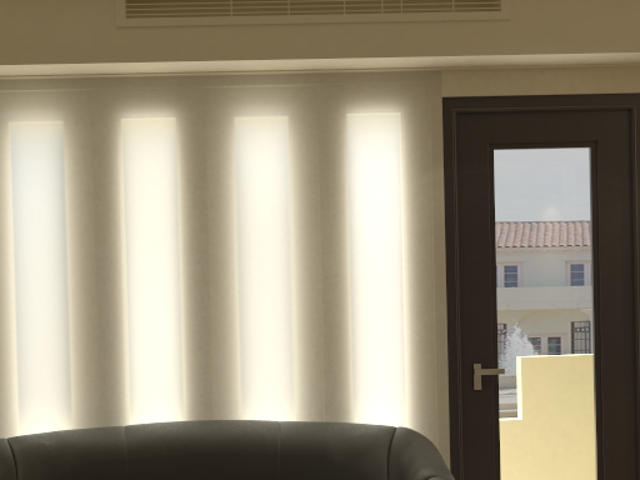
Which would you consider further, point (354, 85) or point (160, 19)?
point (354, 85)

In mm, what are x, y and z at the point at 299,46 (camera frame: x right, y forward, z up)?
(-100, 5236, 892)

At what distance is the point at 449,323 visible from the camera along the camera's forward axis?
554 cm

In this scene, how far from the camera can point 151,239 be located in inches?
212

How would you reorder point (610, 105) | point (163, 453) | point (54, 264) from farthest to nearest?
point (610, 105) → point (54, 264) → point (163, 453)

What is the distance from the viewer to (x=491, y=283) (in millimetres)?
5611

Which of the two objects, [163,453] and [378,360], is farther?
[378,360]

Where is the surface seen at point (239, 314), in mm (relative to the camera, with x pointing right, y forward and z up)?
(-396, 5414, -365)

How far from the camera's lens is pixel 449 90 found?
5.59m

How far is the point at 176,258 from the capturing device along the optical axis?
5.40 meters

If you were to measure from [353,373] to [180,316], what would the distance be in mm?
893

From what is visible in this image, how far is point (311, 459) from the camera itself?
4999 mm

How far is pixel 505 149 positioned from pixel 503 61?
1.46ft

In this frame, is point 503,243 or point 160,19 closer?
point 160,19

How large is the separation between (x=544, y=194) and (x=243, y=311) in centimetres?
162

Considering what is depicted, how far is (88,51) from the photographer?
513 cm

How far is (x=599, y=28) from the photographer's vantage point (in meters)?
5.39

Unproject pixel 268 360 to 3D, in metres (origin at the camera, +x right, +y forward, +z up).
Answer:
(-0.25, 5.41, -0.59)

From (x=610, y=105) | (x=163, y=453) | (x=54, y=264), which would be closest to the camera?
(x=163, y=453)

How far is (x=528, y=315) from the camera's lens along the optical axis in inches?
222

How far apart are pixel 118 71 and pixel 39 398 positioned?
1624 millimetres

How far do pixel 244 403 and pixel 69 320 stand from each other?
3.11 ft

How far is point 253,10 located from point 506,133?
54.8 inches
